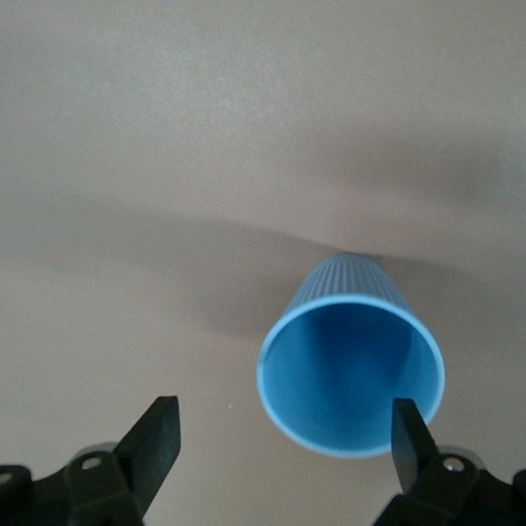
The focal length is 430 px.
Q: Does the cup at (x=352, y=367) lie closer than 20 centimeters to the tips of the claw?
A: yes
